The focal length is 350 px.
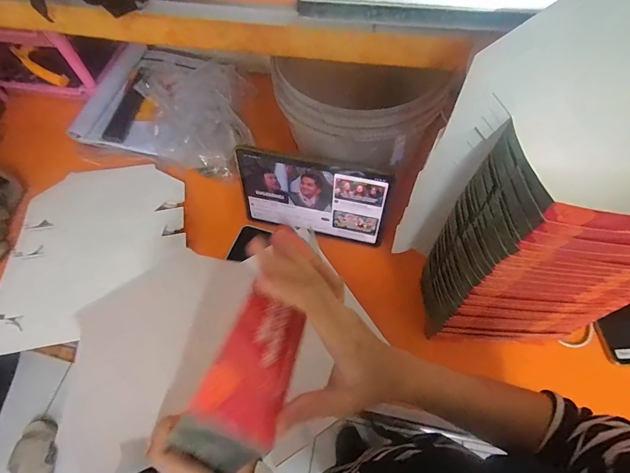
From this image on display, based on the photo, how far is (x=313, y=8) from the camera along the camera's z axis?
372 mm

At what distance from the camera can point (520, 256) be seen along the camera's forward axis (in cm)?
31.7

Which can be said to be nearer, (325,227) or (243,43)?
(243,43)

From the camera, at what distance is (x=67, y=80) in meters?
0.783

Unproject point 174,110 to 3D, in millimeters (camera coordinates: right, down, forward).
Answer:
(-268, -239, 655)

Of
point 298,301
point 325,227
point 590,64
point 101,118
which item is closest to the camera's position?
point 298,301

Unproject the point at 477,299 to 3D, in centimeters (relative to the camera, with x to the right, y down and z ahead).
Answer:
(18.5, 7.2, 39.4)

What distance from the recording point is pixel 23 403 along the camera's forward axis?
4.195ft

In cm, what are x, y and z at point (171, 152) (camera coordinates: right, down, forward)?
(-27.7, -16.2, 66.4)

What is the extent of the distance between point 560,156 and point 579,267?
0.384 ft

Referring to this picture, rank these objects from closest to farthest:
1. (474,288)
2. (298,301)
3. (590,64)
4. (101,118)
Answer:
(298,301)
(590,64)
(474,288)
(101,118)

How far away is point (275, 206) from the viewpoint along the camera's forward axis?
0.613 m

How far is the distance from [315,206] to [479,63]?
344 mm

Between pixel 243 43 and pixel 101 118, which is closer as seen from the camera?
pixel 243 43

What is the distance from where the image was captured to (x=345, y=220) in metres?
0.595

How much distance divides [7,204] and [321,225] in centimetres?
60.2

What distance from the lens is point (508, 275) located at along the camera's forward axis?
349mm

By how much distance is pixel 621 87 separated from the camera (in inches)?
12.57

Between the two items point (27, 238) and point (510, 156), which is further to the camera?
point (27, 238)

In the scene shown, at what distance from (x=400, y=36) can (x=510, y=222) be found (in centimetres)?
22.6

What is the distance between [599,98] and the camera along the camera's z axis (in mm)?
322

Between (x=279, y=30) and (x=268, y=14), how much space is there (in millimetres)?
19

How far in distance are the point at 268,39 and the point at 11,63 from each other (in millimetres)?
778
